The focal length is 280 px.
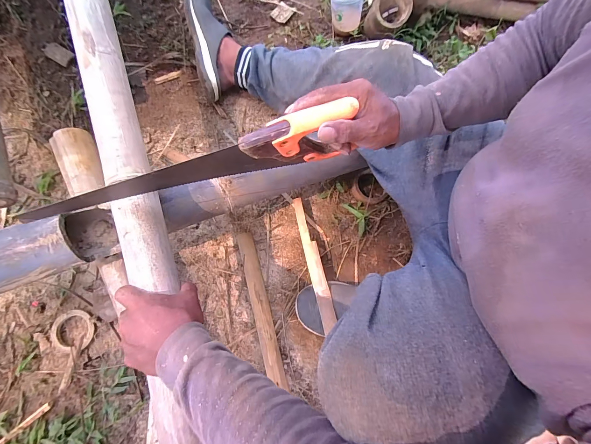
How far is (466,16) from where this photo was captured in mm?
726

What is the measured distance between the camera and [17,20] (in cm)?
75.1

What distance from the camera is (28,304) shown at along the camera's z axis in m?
0.617

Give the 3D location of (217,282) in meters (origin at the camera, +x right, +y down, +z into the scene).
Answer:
(-0.170, 0.130, 0.617)

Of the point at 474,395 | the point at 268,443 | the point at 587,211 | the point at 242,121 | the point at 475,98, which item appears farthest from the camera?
the point at 242,121

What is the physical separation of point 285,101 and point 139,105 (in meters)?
0.368

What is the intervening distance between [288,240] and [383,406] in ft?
1.535

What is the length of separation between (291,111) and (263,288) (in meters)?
0.397

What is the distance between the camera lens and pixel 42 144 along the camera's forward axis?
2.233ft

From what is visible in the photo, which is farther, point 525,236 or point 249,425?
point 249,425

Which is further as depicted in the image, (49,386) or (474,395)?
(49,386)

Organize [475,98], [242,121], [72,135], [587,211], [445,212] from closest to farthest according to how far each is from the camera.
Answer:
[587,211], [475,98], [445,212], [72,135], [242,121]

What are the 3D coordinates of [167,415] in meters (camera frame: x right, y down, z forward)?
(-0.163, 0.246, 0.363)

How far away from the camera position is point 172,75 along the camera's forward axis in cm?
72.3

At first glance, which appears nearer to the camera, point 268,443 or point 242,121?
point 268,443

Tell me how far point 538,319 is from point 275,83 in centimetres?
61.2

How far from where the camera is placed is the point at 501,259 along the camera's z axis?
211 millimetres

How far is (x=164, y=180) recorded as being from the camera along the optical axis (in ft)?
1.198

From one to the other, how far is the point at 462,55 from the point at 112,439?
114.2 centimetres

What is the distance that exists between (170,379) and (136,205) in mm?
232

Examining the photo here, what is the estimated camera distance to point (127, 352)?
0.347 meters

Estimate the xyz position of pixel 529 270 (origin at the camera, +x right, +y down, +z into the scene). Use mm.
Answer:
(150, 31, 182)

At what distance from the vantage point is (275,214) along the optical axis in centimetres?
65.0
